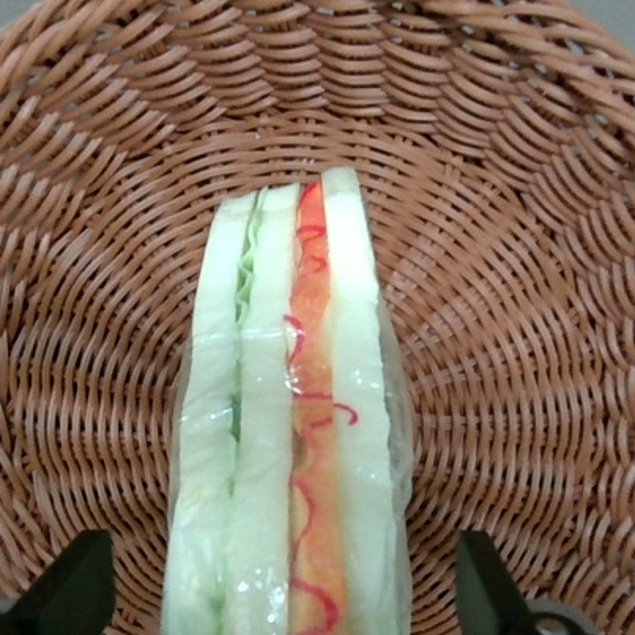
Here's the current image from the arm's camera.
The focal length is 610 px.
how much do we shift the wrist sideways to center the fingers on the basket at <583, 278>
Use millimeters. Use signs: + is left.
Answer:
-99
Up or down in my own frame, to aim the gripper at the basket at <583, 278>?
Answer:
up
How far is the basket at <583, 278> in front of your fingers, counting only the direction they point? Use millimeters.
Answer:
61
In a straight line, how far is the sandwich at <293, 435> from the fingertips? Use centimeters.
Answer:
4.4
